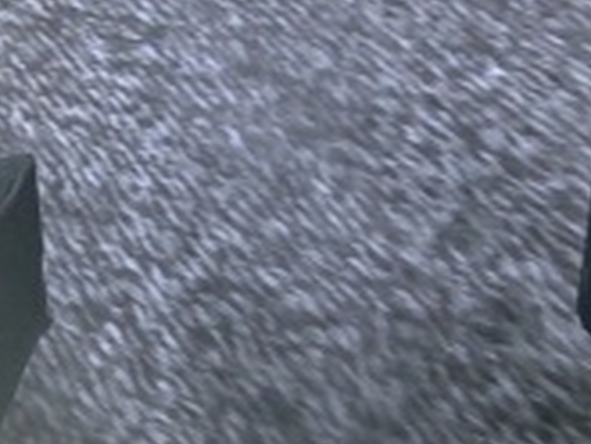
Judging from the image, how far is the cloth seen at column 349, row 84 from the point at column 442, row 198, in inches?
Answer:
1.3 inches.
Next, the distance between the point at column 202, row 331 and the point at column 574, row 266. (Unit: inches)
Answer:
2.6 inches.
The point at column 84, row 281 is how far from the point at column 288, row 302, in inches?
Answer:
1.6 inches.
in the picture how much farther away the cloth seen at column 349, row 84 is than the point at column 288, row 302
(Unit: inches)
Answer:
0.9 inches.
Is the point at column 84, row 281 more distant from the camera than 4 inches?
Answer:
Yep.
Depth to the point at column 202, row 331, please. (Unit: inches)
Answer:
5.4 inches.
